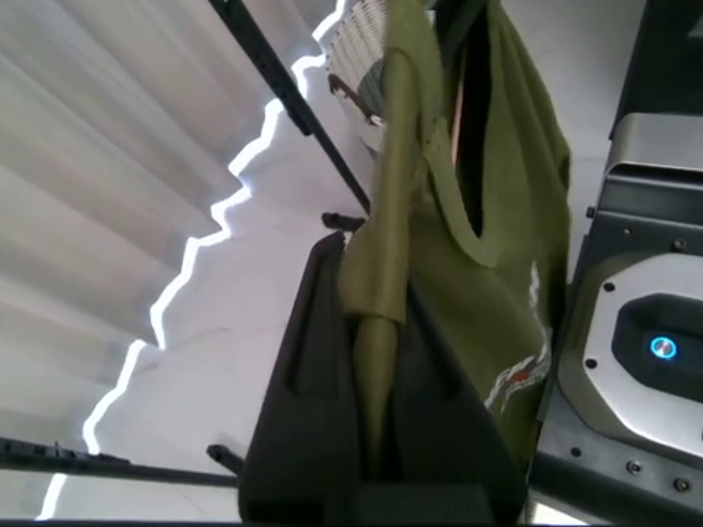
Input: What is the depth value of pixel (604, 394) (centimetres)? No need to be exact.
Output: 35 cm.
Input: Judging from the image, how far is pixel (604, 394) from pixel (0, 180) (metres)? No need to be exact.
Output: 1.25 m.
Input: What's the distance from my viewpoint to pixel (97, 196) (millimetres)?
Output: 1254 mm.
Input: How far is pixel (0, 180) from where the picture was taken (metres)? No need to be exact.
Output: 1.04 m.
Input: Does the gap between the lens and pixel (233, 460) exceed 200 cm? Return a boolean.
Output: False
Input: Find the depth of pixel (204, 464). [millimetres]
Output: 1222 mm.
